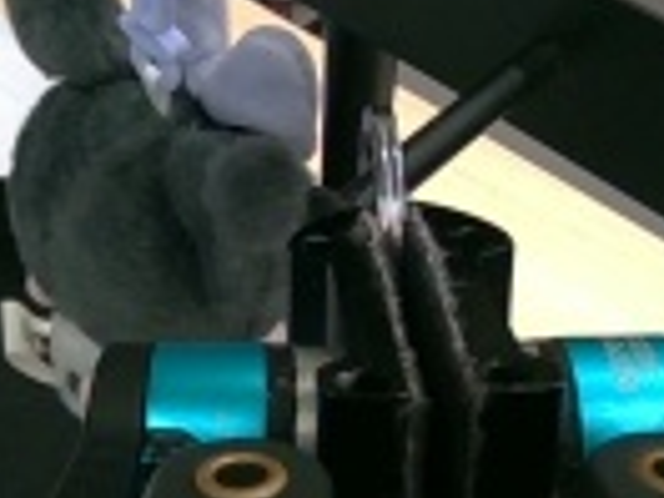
Operator: Can you tell if point x=646, y=243 is closer to the camera than point x=163, y=173?
Robot: No
Operator: What's the z-distance of point x=223, y=379 from the camera?
Robot: Roughly 87 mm
Operator: Estimate depth: point x=2, y=72.
Robot: Roughly 382 mm
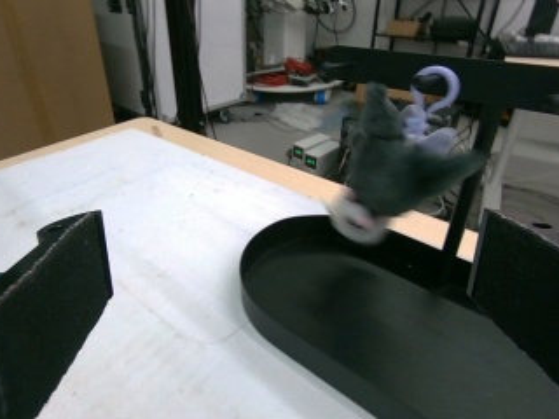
Operator: Can you tell if point x=282, y=95 is closer to the camera than point x=51, y=41?
Robot: No
Operator: What's the z-distance of point x=133, y=70 from the camera?
Robot: Roughly 2133 mm
Operator: Estimate depth: point x=289, y=163.
Robot: Roughly 1957 mm
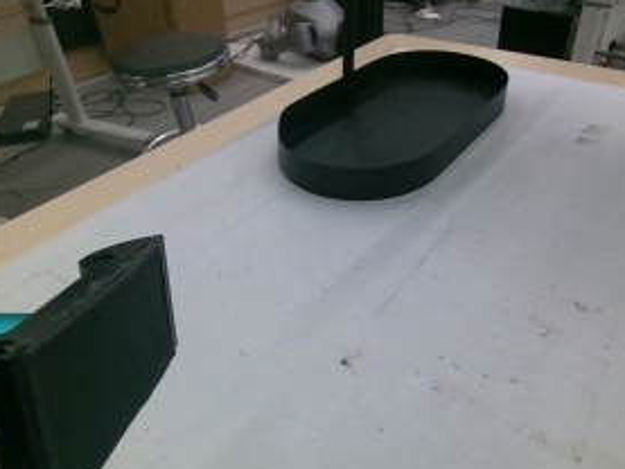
Operator: Can you tell if point x=355, y=208 is closer to the camera than point x=301, y=350?
Robot: No
Operator: What's the z-distance of point x=357, y=316 from the camera?
Robot: Roughly 291 mm
Operator: Estimate depth: point x=497, y=436.
Robot: Roughly 224 mm
